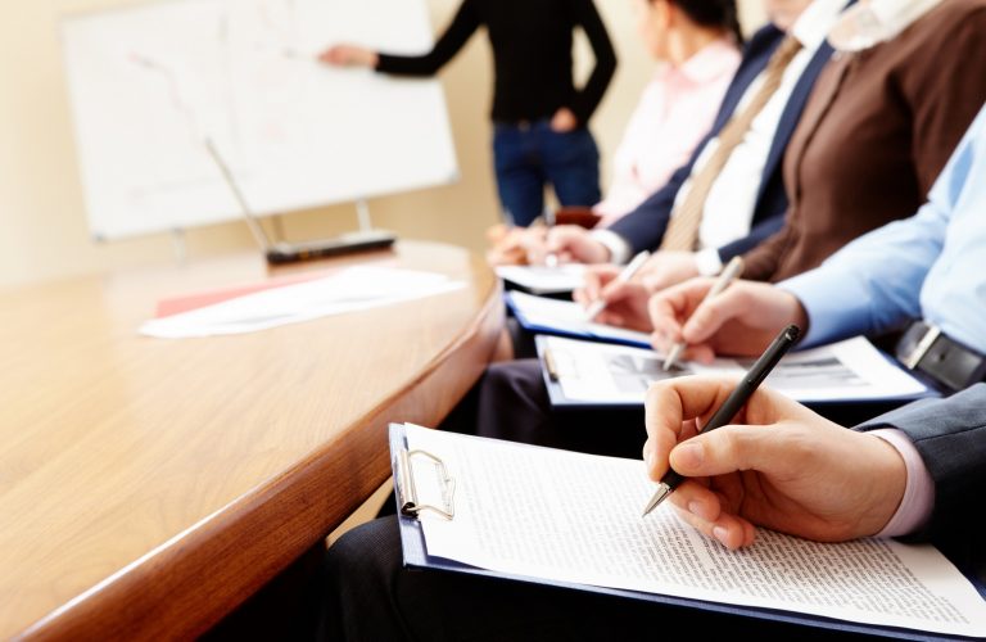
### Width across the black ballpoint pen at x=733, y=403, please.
9mm

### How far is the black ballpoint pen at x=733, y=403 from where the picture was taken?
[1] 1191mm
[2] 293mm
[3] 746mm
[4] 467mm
3

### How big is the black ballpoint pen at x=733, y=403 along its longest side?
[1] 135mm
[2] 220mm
1

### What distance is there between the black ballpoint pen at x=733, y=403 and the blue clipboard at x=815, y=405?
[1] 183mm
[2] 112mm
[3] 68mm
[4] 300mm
1

